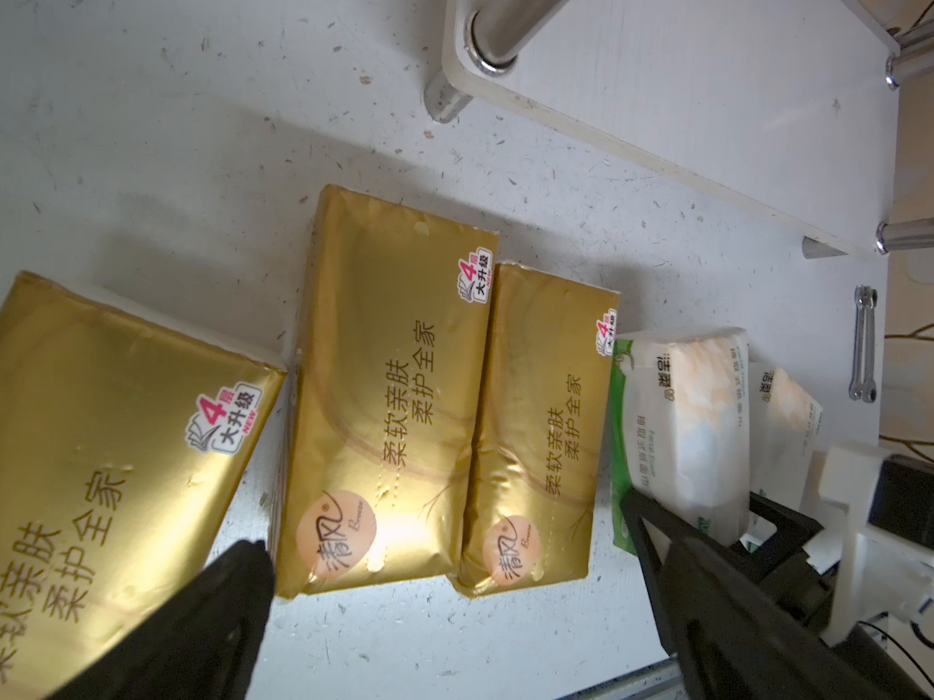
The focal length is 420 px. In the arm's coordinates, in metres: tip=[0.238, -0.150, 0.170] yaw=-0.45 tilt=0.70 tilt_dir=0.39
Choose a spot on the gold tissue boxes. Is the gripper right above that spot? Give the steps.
Gold tissue boxes: at (390, 393)
Where the gripper would land: (367, 466)
Offset right in the image: about 0.009 m
Offset up in the image: about 0.027 m
Image right, in the arm's axes = (cos(yaw), sin(yaw)) = (cos(-0.45), sin(-0.45)) = (0.900, -0.435)
Image up, in the arm's axes = (-sin(yaw), cos(yaw)) = (0.435, 0.900)
Move = offset right * image right + offset up * image up = 0.009 * (0.900, -0.435) + 0.027 * (0.435, 0.900) = (0.020, 0.020) m
New position = tip + move = (0.238, -0.150) + (0.020, 0.020) = (0.258, -0.130) m
Length of the move = sqrt(0.020^2 + 0.020^2) = 0.028 m
Lined up (within 0.02 m)? 0.028 >= 0.02, so no
